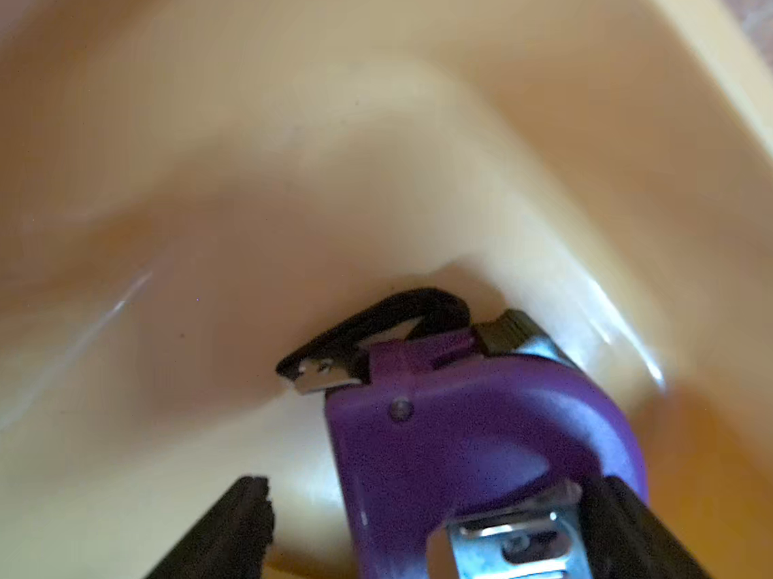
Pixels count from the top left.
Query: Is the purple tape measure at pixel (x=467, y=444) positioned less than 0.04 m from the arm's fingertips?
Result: Yes
